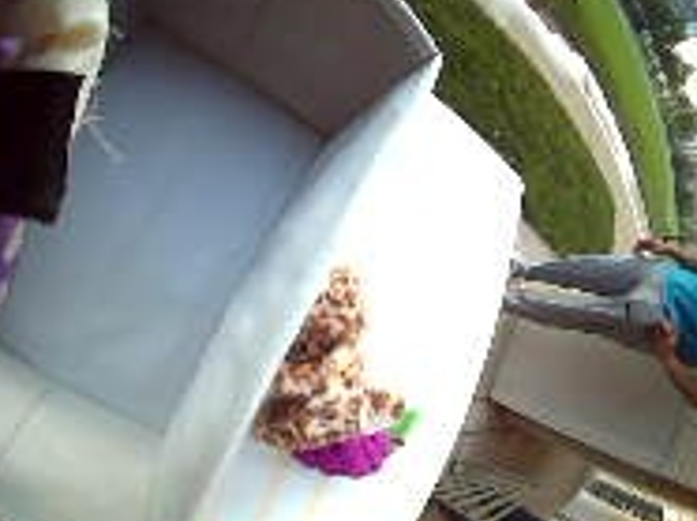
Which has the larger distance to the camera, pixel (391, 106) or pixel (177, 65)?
pixel (177, 65)
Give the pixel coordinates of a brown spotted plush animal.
(324, 369)
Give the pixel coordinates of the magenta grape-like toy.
(350, 455)
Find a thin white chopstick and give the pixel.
no thin white chopstick in view
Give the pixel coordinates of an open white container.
(222, 211)
